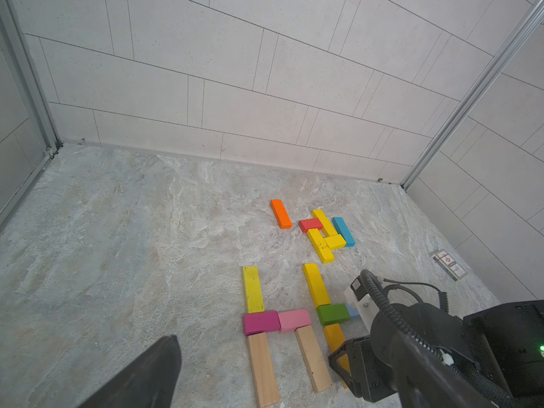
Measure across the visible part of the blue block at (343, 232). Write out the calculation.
True size ≈ 8.9 cm
Edge pixels: (335, 217), (351, 246)
Size in the image = √((351 − 335)² + (246 − 217)²) = 33 px
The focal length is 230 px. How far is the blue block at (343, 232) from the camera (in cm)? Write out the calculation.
Distance from the camera = focal length × true size ÷ size in the image = 230 × 8.9 ÷ 33 = 62.0 cm
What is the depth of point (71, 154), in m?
0.51
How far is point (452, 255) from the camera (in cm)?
71.2
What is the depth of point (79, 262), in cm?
35.9
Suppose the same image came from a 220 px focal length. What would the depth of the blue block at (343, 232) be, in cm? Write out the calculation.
Distance from the camera = focal length × true size ÷ size in the image = 220 × 8.9 ÷ 33 = 59.3 cm
